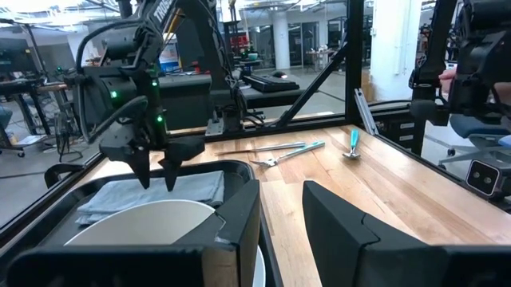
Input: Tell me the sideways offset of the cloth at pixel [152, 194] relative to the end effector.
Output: Left by 21 cm.
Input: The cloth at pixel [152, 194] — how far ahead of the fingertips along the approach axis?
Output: 32 cm.
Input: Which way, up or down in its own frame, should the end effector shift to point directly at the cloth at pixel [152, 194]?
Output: Down.
